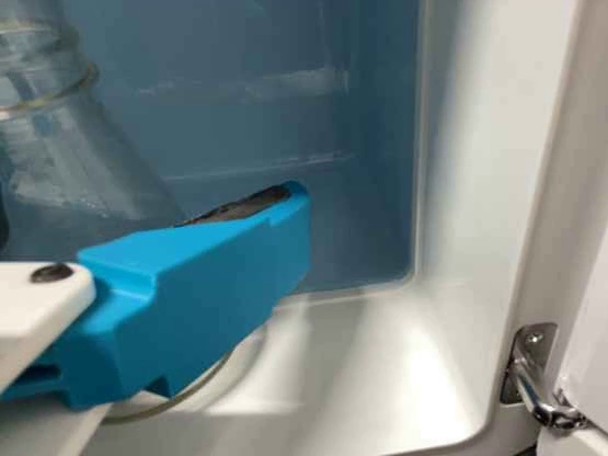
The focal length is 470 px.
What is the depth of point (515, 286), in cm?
12.5
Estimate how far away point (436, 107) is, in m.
0.159
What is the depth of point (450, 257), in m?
0.170
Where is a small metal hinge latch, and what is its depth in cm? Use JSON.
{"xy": [524, 384], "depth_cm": 14.0}
